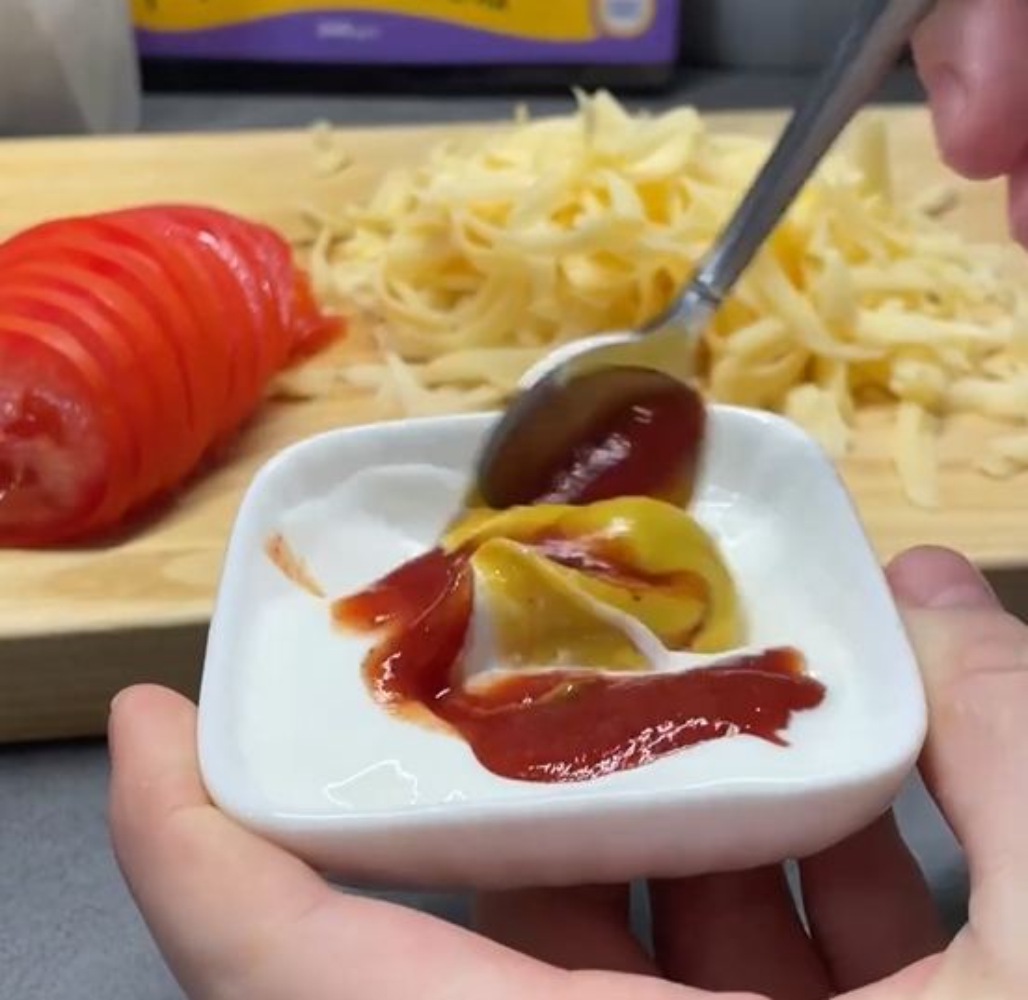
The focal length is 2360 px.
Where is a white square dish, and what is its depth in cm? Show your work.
Location: (434, 781)
Endpoints: (205, 680), (920, 686)
Size in pixels = √((920 - 205)² + (686 - 680)²) = 715 px
Physical size ≈ 8.0 cm
Depth = focal length · physical size / size in pixels = 2360 · 8.0 / 715 = 26.4 cm
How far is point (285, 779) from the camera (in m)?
0.257
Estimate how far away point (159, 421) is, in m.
0.370
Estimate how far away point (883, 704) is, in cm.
26.2
